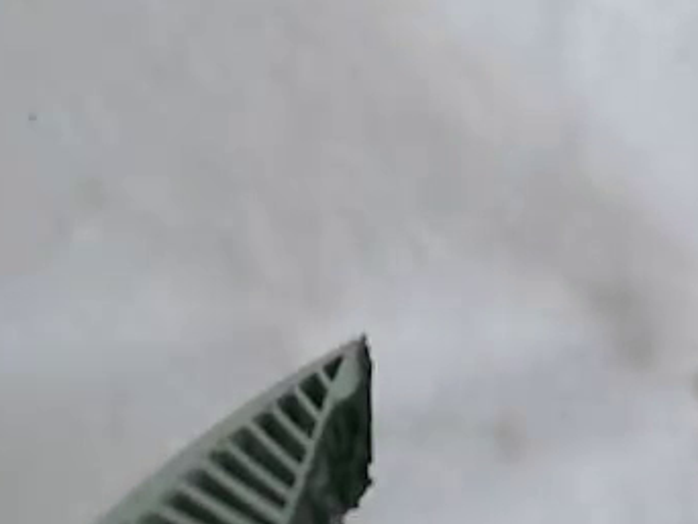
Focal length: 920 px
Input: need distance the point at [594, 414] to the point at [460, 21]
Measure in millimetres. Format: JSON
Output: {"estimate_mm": 61}
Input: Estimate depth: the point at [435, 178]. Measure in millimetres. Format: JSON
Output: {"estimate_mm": 130}
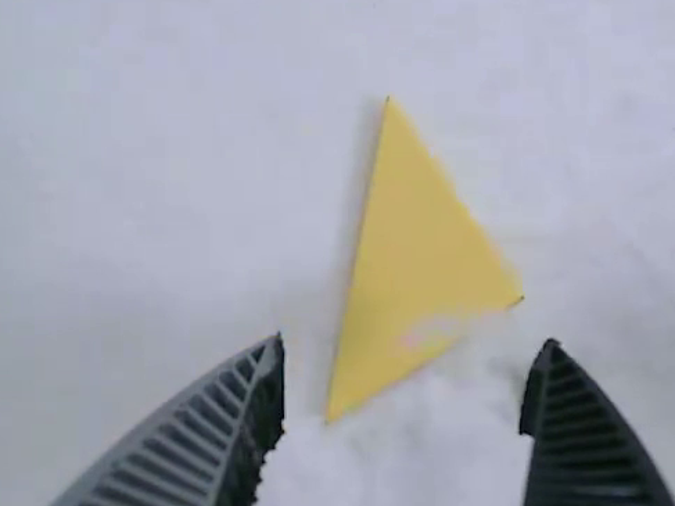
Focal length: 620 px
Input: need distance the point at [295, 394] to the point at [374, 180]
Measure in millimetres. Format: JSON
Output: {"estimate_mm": 71}
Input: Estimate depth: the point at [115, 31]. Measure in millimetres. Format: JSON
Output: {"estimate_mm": 197}
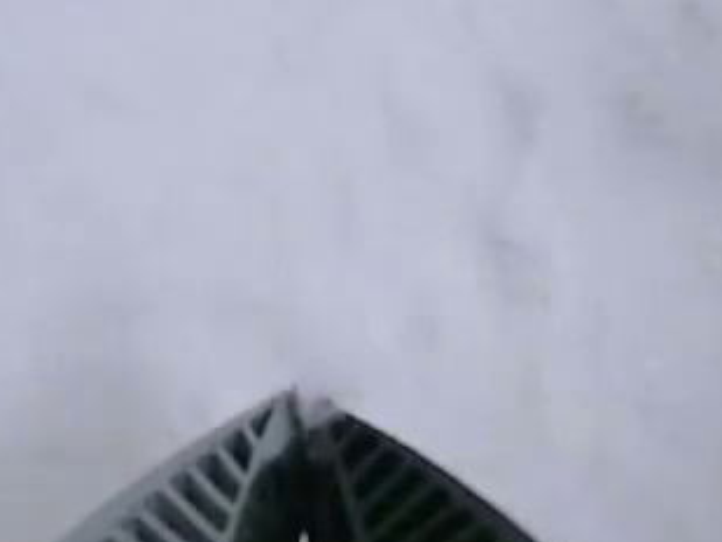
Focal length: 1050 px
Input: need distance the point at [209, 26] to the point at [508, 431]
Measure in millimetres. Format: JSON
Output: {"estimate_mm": 83}
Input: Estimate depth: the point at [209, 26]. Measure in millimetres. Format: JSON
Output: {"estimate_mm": 178}
